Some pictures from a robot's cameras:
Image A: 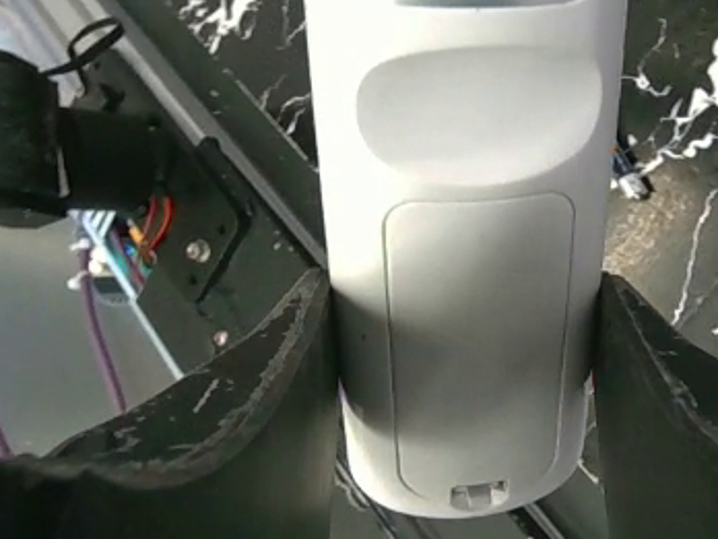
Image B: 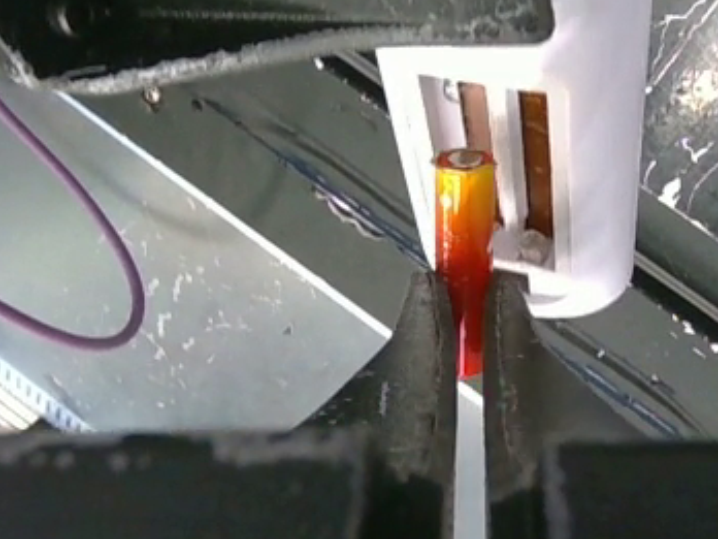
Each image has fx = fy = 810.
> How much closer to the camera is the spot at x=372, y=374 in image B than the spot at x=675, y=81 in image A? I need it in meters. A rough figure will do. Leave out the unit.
0.22
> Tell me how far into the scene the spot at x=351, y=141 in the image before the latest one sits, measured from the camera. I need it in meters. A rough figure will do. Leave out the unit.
0.11
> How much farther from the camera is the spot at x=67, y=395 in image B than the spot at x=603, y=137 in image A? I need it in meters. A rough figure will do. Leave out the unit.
0.60
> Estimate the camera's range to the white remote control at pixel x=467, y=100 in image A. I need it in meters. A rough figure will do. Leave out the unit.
0.10
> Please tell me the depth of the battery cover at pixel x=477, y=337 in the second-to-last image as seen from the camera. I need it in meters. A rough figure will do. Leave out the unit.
0.12
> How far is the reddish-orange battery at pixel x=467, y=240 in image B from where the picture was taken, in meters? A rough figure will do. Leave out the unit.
0.13
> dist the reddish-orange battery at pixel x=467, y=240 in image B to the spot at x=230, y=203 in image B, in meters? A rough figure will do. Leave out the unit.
0.33
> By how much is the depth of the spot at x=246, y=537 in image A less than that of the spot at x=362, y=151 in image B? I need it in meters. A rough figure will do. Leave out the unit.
0.29
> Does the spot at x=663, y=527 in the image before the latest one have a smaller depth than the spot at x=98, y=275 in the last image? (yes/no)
Yes
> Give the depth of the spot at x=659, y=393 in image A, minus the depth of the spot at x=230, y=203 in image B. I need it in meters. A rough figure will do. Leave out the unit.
-0.36
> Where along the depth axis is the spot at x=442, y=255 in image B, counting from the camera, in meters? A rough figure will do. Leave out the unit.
0.14
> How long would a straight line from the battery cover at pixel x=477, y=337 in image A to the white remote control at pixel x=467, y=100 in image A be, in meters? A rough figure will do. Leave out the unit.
0.04
